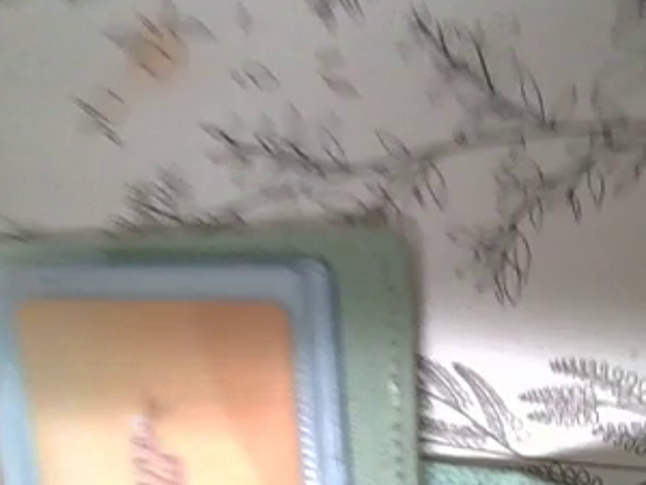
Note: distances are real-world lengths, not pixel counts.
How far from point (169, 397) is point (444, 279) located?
5.5cm

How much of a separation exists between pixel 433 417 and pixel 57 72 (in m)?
0.09

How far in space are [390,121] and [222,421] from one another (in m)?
0.06

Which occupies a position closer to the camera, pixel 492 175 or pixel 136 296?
pixel 492 175

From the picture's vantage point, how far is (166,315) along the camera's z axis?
0.15 meters

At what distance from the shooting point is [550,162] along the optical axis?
13.2 cm

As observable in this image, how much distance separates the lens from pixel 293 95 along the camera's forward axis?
144 millimetres

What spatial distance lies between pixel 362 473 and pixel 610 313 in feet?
0.17

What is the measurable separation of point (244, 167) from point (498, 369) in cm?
5.6

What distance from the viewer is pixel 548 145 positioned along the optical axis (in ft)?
0.43

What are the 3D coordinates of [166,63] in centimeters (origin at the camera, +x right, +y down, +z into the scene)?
(-2.7, -3.1, 15.1)

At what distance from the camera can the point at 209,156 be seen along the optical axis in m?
0.15

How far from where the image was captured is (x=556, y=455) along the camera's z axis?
0.458 ft

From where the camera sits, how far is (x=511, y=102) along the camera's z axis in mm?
133

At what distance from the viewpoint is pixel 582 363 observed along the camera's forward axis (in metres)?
0.14

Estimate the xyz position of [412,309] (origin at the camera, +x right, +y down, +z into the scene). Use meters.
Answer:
(0.015, 0.012, 0.144)

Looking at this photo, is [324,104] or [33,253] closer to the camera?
[324,104]

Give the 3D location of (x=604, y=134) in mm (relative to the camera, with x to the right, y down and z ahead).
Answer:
(43, -16, 129)

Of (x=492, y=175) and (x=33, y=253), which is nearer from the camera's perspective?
(x=492, y=175)

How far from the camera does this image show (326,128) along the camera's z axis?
14.4cm

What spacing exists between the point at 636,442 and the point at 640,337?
0.059 feet
